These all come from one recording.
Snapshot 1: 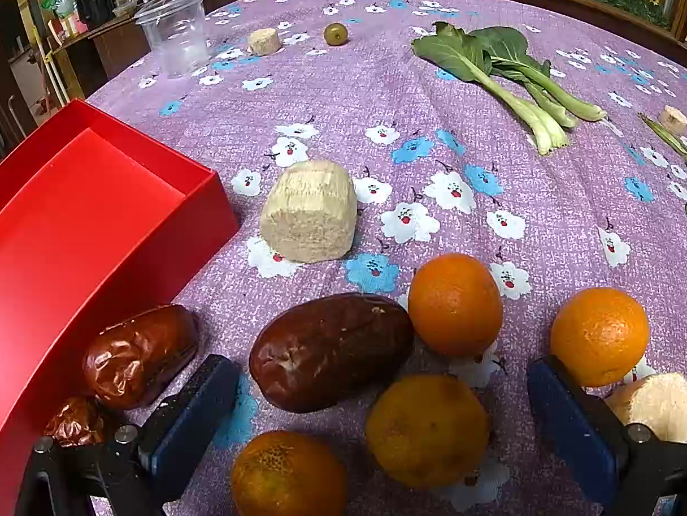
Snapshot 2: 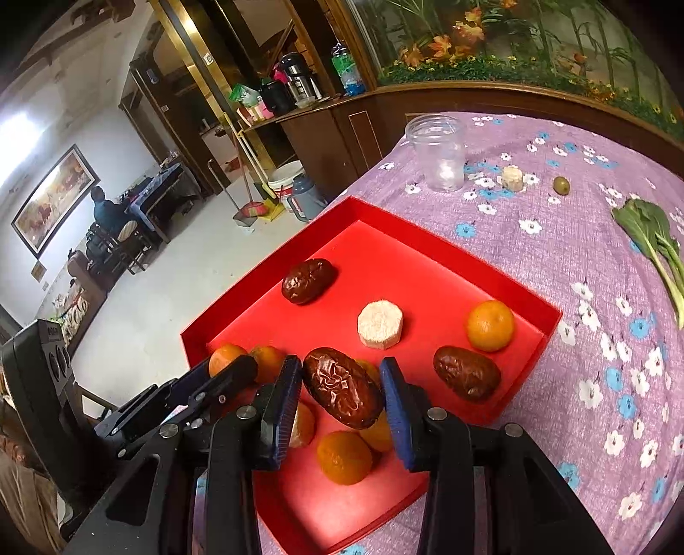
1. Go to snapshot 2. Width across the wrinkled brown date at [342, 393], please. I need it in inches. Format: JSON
{"result_in": 1.0}
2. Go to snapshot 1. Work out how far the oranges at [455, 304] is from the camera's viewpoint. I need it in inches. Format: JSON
{"result_in": 3.8}
